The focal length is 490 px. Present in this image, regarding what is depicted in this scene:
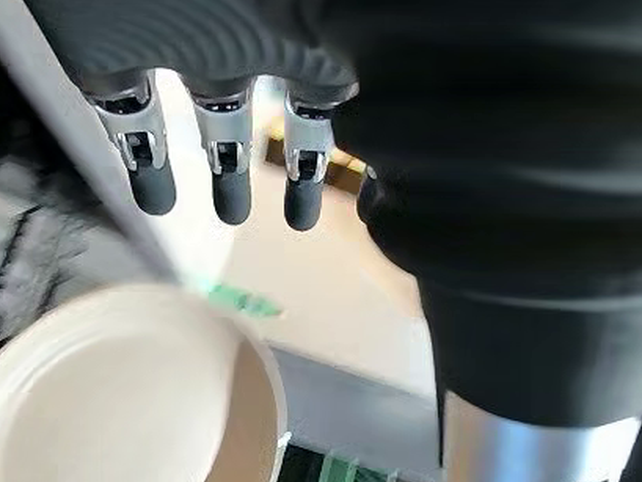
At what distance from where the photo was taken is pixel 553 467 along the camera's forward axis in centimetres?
8.0

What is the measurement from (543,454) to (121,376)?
266mm

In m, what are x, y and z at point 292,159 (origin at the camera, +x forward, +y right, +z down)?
(0.181, -0.011, -0.028)

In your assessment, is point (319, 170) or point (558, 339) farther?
point (319, 170)

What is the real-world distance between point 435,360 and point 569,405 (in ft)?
0.06

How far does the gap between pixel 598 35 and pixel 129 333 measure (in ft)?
0.94

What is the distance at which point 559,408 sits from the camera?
0.238 feet

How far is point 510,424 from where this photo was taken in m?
0.08

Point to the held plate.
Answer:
(109,465)

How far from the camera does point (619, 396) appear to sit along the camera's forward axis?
6.9 centimetres

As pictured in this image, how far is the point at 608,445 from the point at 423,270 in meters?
0.04

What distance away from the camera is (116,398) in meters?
0.28

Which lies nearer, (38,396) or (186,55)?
(186,55)

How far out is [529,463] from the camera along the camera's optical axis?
0.08m

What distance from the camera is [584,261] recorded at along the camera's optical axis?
5.9 cm

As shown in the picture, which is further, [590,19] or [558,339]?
[558,339]

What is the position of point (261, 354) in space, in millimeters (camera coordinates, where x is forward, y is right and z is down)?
(313, -40, 74)

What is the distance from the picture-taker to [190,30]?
75mm
